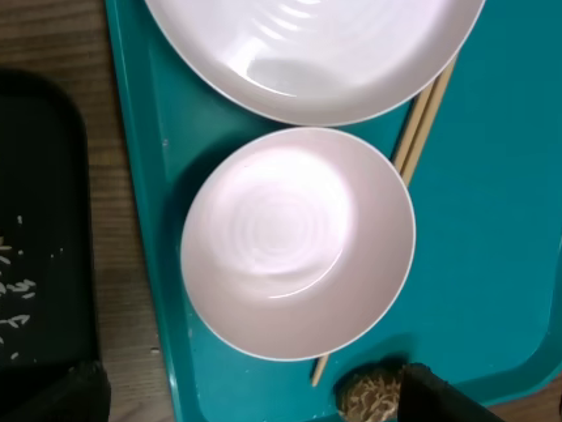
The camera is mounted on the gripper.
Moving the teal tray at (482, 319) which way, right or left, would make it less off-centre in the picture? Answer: left
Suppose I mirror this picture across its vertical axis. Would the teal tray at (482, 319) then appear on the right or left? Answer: left
